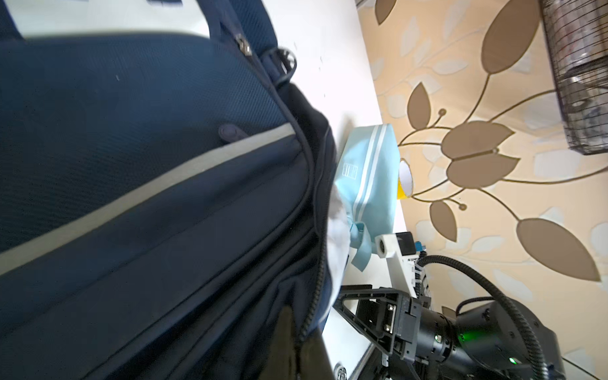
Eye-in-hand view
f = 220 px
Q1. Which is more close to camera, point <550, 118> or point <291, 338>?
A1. Point <291, 338>

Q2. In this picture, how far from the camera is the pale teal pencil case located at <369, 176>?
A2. 0.385 metres

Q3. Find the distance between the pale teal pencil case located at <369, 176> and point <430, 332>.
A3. 0.220 metres

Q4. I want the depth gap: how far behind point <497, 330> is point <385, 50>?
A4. 0.391 metres

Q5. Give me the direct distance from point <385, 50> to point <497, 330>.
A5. 0.632 metres

